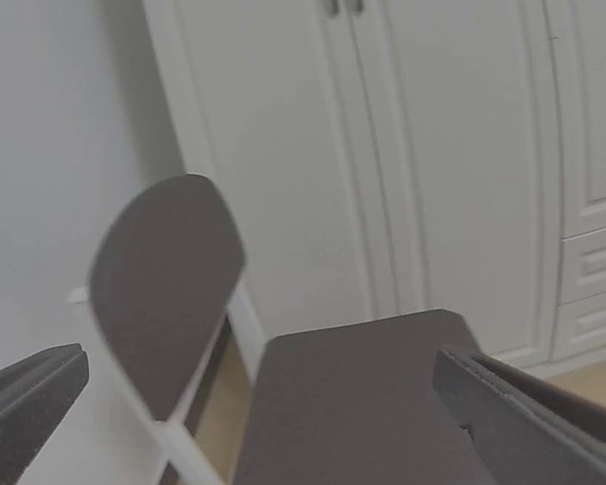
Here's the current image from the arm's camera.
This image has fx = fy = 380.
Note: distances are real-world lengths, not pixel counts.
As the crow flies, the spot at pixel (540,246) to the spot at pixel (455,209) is 23.9 cm.
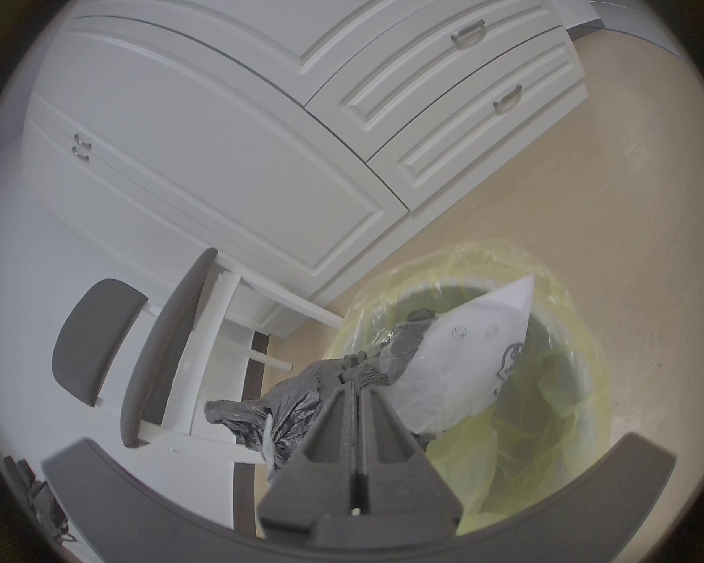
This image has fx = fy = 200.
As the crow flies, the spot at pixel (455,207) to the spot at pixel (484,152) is 17.2 cm.
